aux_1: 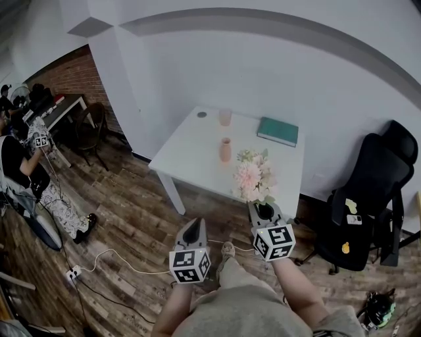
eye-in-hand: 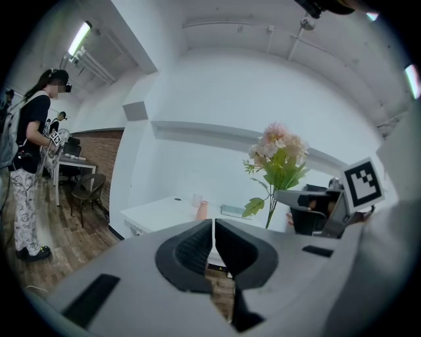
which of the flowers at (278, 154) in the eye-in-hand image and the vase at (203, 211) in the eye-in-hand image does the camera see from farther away the vase
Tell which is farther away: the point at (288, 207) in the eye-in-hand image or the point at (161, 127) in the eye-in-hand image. the point at (161, 127) in the eye-in-hand image
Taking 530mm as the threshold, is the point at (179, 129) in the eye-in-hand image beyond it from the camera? yes
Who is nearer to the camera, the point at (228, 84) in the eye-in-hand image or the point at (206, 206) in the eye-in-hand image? the point at (206, 206) in the eye-in-hand image
